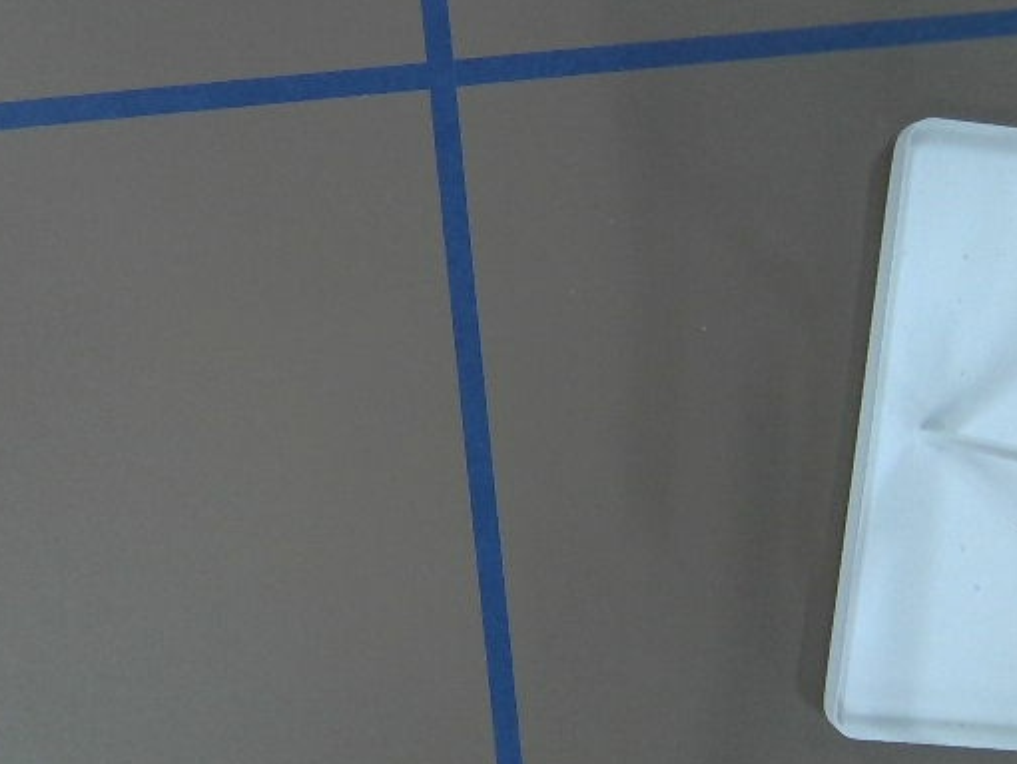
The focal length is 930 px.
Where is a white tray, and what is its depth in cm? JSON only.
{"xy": [930, 611], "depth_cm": 36.6}
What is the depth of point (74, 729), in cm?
35.9
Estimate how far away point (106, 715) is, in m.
0.359
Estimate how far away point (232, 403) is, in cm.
35.3
